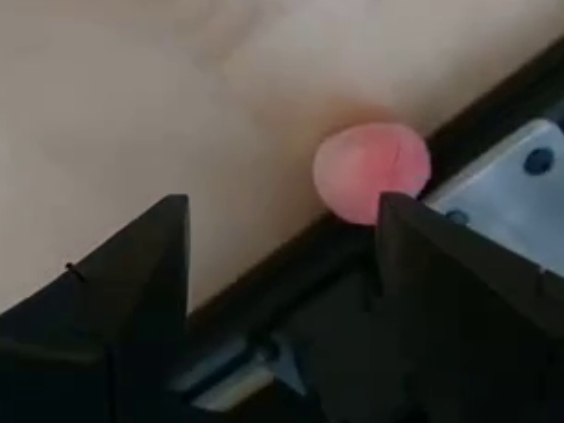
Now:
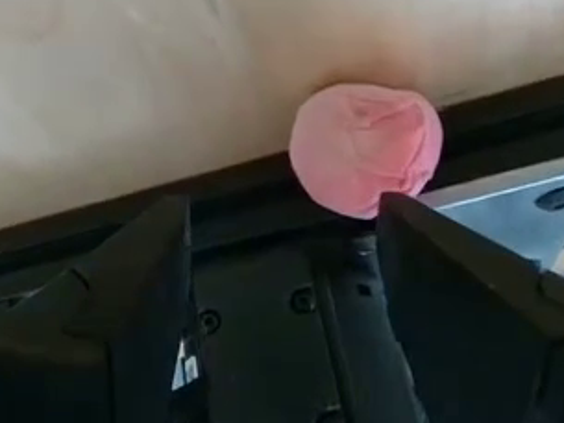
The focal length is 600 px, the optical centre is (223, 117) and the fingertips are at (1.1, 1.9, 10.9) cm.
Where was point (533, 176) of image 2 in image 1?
[509, 151]
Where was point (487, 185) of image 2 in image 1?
[473, 168]
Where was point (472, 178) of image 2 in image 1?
[461, 167]
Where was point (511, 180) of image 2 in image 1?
[494, 160]
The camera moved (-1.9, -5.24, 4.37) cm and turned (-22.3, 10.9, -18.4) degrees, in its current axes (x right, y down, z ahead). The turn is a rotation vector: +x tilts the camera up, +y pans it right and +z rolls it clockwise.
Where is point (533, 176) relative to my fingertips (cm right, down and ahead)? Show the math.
Same point in image 1: (509, 151)
Lens distortion: small
Corrected for the turn = (509, 151) rotated by (22.3, -10.9, 18.4) degrees = (398, -11)
Disparity in y = -11 - 176 = -187 px
Pixels from centre = -11 - 117 = -128 px
Depth = (focal length * move down - pixels from centre * move ahead) / disparity = (600 * (-5.24) - (-128) * 4.37) / (-187) = (-3144 - (-559.36)) / (-187) = -2584.64 / (-187) = 13.8 cm
Right of the camera = (x - centre x) * depth / focal length = (533 - 223) * 13.8 / 600 = 7.1 cm
Down from the camera = (y - centre y) * depth / focal length = (176 - 117) * 13.8 / 600 = 1.4 cm
Offset = (right, down, depth) - fingertips = (7.1, 1.4, 13.8) - (1.1, 1.9, 10.9) = (6.0, -0.5, 2.9) cm
If I closed now, would that point be between the fingertips? no
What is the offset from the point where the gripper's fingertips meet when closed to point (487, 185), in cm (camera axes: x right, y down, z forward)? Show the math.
Same point in image 1: (473, 168)
Lens distortion: small
Corrected for the turn = (473, 168) rotated by (22.3, -10.9, 18.4) degrees = (361, -6)
Disparity in y = -6 - 185 = -191 px
Pixels from centre = -6 - 117 = -123 px
Depth = (focal length * move down - pixels from centre * move ahead) / disparity = (600 * (-5.24) - (-123) * 4.37) / (-191) = (-3144 - (-537.51)) / (-191) = -2606.49 / (-191) = 13.6 cm
Right of the camera = (x - centre x) * depth / focal length = (487 - 223) * 13.6 / 600 = 6.0 cm
Down from the camera = (y - centre y) * depth / focal length = (185 - 117) * 13.6 / 600 = 1.5 cm
Offset = (right, down, depth) - fingertips = (6.0, 1.5, 13.6) - (1.1, 1.9, 10.9) = (4.9, -0.4, 2.7) cm
If I closed now, would that point be between the fingertips? no
